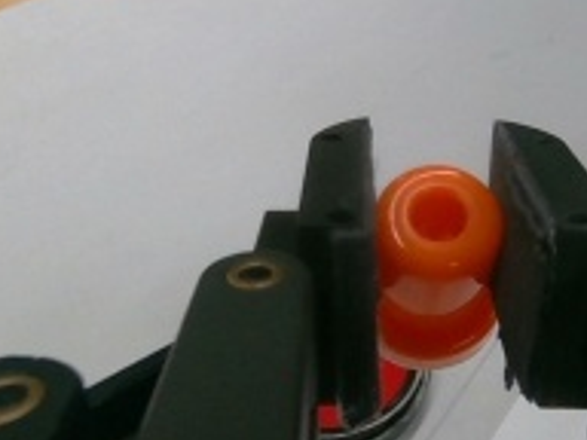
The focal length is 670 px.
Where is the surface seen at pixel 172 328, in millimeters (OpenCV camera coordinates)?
(-39, 36, 229)

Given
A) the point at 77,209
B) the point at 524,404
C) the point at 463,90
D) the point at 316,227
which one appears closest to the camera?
the point at 316,227

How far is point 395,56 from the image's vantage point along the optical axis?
1.123 feet

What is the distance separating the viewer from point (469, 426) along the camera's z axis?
7.96 inches

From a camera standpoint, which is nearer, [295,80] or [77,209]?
[77,209]

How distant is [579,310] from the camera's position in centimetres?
7.4

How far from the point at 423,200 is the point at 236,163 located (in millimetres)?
196

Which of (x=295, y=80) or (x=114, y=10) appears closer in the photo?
(x=295, y=80)

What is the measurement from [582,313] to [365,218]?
28mm

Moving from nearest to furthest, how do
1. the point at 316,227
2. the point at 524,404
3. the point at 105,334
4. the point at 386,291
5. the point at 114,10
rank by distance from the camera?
1. the point at 316,227
2. the point at 386,291
3. the point at 524,404
4. the point at 105,334
5. the point at 114,10

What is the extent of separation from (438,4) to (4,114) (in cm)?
23.5

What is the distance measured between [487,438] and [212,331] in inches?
6.36

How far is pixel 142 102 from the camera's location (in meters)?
0.312

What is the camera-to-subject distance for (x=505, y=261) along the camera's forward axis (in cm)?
9.1

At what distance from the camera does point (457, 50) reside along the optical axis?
0.348 metres

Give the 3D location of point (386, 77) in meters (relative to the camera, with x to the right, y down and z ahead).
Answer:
(0.047, -0.071, 0.329)

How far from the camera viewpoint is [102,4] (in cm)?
36.6

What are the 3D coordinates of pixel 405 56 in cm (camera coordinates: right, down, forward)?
(5.9, -8.5, 34.3)

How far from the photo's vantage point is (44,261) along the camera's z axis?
249 millimetres

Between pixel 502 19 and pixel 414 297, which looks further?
pixel 502 19

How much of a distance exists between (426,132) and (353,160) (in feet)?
0.719

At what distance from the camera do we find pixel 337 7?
373mm

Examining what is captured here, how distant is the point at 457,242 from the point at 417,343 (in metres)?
0.017
